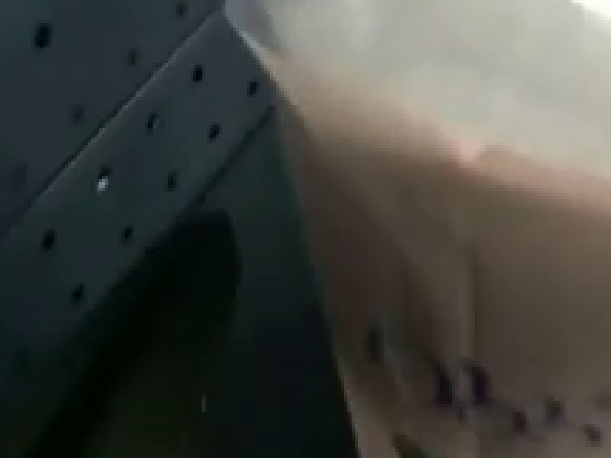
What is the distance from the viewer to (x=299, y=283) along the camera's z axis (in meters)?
0.311

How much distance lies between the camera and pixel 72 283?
0.985ft

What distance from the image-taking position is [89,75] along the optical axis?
0.284 metres

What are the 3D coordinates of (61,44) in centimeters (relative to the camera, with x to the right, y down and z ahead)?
(-6.2, -4.9, 27.4)

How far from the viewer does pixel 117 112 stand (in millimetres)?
296

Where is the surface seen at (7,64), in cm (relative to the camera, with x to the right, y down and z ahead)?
(-7.2, -4.1, 26.2)

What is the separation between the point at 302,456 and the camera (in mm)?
270

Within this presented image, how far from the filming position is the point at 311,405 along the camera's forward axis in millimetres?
281

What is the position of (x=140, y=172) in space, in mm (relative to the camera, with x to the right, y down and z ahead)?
(-48, -17, 311)

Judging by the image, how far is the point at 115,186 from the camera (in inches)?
11.95

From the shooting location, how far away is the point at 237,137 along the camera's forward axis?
1.130ft

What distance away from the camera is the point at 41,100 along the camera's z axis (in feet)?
0.896
